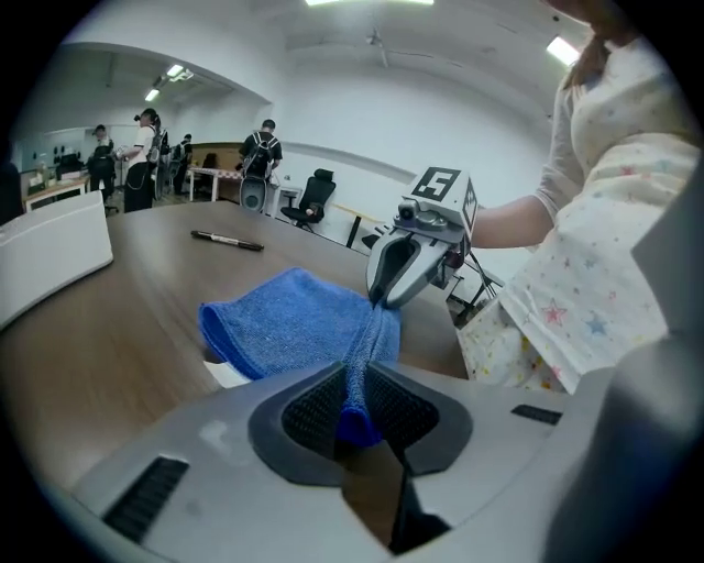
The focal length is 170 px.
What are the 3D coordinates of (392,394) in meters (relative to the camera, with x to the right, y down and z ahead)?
(0.020, 0.063, 0.081)

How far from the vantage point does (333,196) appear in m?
2.379

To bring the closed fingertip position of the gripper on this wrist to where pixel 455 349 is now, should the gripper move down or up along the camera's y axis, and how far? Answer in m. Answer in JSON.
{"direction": "down", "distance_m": 0.043}

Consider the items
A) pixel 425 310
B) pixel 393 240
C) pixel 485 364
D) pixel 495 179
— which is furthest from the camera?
pixel 495 179

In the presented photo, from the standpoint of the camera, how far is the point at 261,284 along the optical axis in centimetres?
19.8

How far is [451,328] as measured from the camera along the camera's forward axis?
0.826 ft

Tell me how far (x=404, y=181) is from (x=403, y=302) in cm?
241.5

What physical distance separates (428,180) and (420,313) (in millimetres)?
199

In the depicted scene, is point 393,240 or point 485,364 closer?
point 485,364

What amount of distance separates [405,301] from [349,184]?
2.556m

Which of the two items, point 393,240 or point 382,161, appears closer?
point 393,240

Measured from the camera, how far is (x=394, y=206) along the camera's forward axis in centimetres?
219.2

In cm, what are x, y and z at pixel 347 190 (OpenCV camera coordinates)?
(-13.0, -136.2, 230.0)

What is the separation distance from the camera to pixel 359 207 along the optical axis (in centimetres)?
233.3

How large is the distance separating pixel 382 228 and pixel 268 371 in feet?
7.659

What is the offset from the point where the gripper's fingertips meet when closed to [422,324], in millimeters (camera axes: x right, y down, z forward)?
(92, 12, 125)

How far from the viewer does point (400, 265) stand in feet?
0.779

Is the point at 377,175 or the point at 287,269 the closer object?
the point at 287,269

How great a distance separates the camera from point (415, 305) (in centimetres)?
28.1

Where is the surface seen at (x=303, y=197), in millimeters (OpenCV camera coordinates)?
(-817, -1311, 2353)

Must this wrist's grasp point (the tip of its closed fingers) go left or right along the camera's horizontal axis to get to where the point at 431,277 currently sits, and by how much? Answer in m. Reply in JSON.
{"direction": "right", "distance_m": 0.080}

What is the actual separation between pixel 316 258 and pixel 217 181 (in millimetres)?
3584

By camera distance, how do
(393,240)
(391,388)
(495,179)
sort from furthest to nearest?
(495,179)
(393,240)
(391,388)

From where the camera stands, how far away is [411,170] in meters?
1.930

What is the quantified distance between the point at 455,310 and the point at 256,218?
97.51 inches

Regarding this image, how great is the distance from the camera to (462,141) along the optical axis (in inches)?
61.78

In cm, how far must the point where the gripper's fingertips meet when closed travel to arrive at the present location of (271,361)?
7.3
